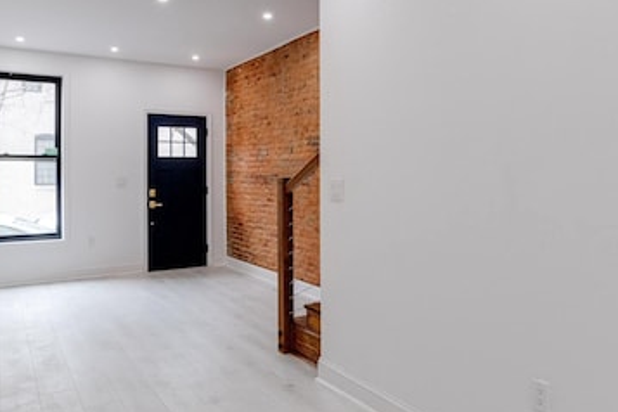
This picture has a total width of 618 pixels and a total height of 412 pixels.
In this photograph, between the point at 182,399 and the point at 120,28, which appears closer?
the point at 182,399

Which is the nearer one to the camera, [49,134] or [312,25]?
[312,25]

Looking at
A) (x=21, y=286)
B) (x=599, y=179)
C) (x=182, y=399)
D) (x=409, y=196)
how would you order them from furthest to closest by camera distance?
(x=21, y=286) > (x=182, y=399) > (x=409, y=196) > (x=599, y=179)

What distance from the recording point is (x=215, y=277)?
6.91 metres

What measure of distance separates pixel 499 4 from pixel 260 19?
11.1ft

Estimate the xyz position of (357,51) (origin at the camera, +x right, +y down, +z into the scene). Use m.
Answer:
(0.29, -0.93, 3.10)

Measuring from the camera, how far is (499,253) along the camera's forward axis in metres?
2.28

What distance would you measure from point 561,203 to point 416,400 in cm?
132

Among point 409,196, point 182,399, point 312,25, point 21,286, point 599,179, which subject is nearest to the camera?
point 599,179

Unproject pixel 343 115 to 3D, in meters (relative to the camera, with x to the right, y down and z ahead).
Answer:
(0.22, -0.57, 3.26)

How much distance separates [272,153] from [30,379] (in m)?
3.61

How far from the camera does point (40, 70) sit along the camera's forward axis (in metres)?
6.48

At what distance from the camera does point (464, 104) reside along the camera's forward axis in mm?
2411

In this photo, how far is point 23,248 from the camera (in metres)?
6.51

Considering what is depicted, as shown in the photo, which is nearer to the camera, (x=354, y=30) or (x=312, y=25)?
(x=354, y=30)

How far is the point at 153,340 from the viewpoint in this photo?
173 inches

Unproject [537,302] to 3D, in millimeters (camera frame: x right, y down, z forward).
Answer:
(910, 376, 2134)

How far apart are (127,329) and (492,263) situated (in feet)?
11.3

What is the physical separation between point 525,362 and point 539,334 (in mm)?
142

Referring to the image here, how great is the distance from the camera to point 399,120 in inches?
111

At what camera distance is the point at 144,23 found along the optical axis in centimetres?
530

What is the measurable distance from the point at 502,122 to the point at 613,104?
0.47 metres

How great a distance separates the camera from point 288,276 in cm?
402
